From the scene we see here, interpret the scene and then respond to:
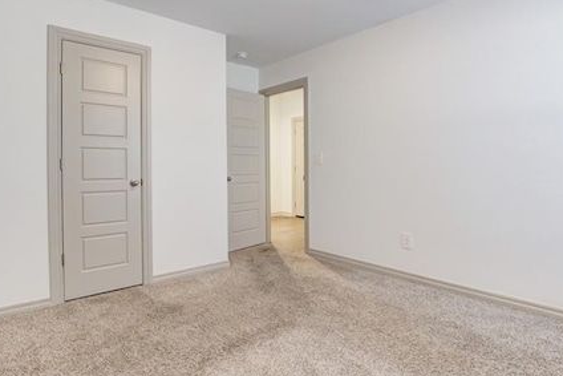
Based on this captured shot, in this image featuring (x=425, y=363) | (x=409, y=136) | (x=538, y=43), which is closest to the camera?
(x=425, y=363)

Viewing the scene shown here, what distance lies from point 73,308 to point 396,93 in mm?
3190

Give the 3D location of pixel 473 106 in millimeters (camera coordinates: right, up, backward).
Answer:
(1483, 638, -2824)

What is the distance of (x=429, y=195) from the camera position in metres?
3.12

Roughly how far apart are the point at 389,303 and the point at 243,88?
3109 millimetres

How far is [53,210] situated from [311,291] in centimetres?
207

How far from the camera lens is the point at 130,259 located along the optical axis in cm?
292

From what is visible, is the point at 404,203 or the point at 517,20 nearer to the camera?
the point at 517,20

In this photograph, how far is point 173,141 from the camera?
3153mm

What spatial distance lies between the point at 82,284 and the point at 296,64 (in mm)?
3197

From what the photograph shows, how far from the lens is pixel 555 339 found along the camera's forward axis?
2200 mm

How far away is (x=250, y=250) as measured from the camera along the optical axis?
4.36 metres

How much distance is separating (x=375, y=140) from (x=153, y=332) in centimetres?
254

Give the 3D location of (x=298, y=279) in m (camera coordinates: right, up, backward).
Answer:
(0.14, -0.83, -3.25)

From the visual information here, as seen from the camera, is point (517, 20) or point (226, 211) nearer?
point (517, 20)

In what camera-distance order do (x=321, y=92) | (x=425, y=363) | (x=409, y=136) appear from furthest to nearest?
(x=321, y=92) → (x=409, y=136) → (x=425, y=363)

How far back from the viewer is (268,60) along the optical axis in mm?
4337

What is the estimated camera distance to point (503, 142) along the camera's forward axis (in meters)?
2.68

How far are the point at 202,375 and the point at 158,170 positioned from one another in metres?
1.86

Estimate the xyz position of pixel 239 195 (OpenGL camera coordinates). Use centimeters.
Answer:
(-54, -9, -442)

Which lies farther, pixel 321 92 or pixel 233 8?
pixel 321 92

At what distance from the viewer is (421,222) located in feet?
10.4

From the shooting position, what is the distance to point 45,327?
2163 mm
